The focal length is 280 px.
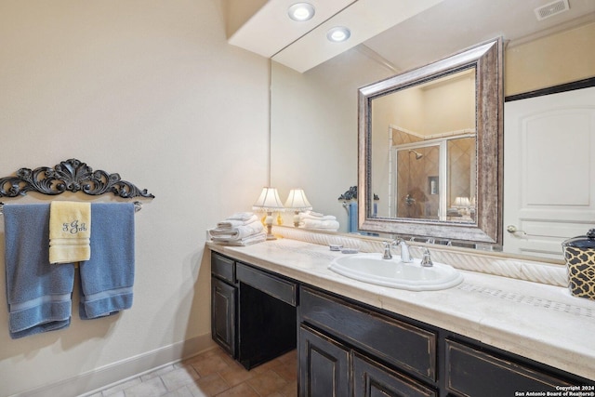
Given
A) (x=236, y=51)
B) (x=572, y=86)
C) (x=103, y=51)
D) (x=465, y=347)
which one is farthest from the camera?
(x=236, y=51)

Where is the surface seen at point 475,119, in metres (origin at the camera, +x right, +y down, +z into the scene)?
(0.85, -0.38, 1.35)

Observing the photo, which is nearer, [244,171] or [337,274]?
[337,274]

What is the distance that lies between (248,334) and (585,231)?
5.99 feet

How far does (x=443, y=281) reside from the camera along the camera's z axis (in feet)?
3.50

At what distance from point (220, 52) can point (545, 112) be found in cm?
210

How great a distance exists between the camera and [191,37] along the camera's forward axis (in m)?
2.07

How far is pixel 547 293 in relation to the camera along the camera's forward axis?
101 cm

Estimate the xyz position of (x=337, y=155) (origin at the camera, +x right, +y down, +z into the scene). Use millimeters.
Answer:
(285, -308, 2035)

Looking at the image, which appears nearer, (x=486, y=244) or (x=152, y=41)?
(x=486, y=244)

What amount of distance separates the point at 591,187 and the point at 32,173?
2541 mm

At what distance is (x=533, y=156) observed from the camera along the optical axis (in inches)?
46.3

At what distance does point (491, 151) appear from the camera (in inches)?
50.6

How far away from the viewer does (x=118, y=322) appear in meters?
1.78

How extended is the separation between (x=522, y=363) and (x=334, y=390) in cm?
73

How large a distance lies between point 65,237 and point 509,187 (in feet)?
7.19

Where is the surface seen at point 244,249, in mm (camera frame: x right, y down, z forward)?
(-351, 341, 1885)

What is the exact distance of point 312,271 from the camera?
132 cm

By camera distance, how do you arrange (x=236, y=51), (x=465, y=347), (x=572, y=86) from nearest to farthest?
(x=465, y=347)
(x=572, y=86)
(x=236, y=51)

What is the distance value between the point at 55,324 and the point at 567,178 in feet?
8.26

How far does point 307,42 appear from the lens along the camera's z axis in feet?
7.09

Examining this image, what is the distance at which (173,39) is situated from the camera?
1.99m
